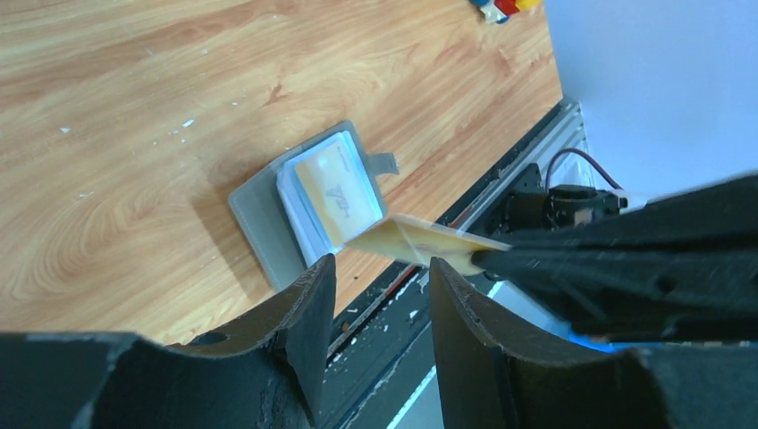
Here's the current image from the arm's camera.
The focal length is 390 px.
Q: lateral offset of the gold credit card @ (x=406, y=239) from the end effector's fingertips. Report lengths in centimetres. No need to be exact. 1cm to the right
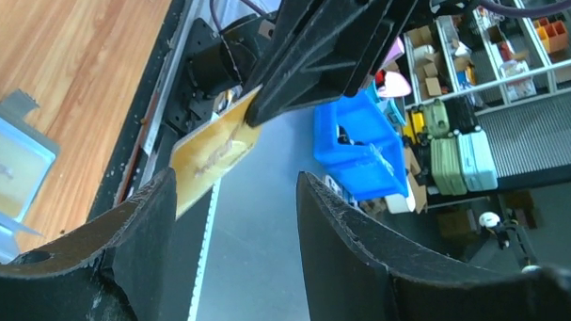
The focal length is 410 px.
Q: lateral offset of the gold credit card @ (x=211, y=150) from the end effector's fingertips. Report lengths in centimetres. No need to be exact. 1cm to the left
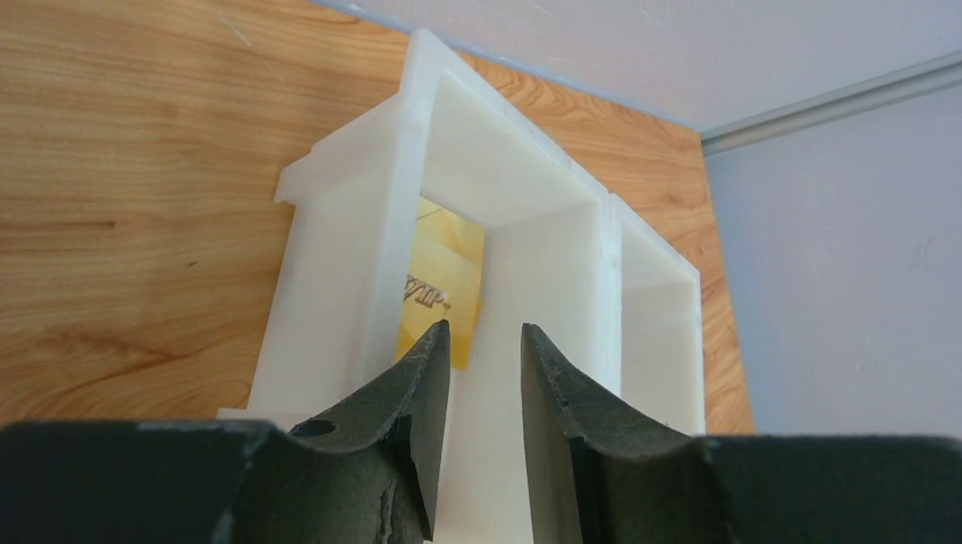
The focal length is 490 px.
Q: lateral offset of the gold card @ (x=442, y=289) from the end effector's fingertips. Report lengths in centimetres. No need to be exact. 2cm to the left
